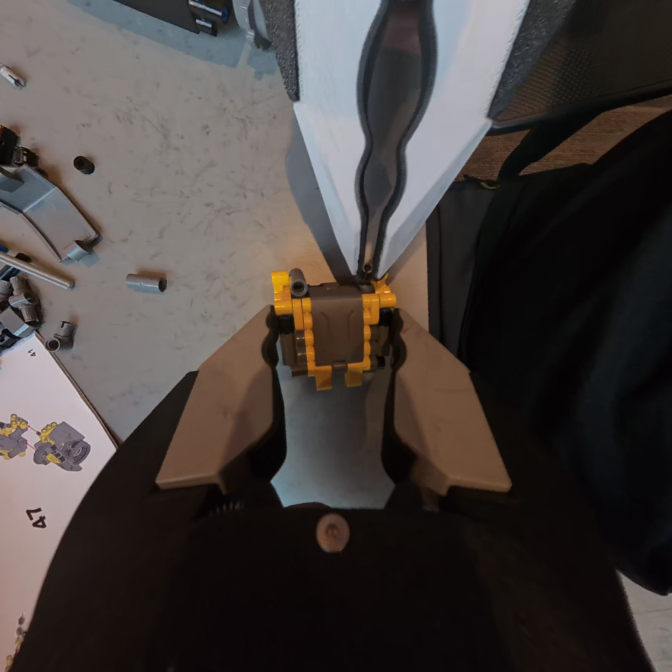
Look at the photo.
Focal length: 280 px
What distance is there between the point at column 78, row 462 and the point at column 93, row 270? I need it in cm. 10.1 cm
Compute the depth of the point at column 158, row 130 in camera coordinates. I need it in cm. 15.0 cm
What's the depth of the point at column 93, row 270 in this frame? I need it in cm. 14.9 cm
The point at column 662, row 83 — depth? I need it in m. 0.209 m
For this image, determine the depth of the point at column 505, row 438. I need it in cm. 7.1 cm
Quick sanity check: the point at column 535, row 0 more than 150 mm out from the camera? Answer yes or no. no
